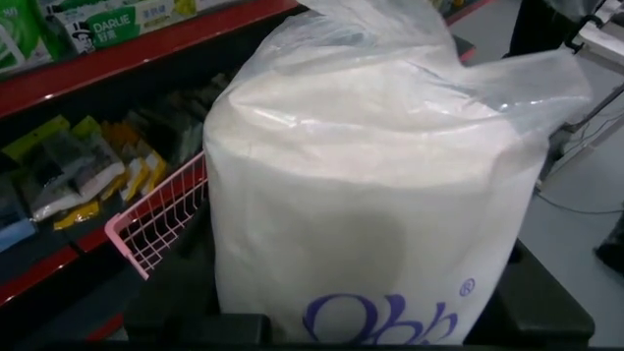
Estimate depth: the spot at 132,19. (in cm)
55.5 centimeters

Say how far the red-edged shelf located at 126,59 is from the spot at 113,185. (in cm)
38.7 centimeters

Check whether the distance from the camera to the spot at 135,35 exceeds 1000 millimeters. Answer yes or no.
no

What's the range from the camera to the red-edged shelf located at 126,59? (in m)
0.572 meters

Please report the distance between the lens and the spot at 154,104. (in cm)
100.2 centimeters

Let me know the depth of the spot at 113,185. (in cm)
82.5 centimeters

